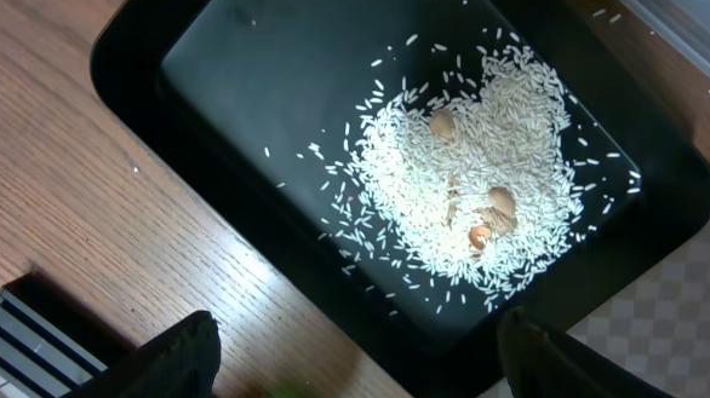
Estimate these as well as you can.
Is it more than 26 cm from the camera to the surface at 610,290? Nope.
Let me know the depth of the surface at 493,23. Somewhere near 20.7 cm.
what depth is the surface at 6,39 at 23.3 cm.
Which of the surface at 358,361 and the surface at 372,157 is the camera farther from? The surface at 358,361 is farther.
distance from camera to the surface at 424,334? Close to 25.2 cm.
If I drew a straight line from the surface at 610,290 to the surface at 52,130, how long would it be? It's about 33.6 cm.
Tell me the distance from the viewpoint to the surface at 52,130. Roughly 24.4 cm.
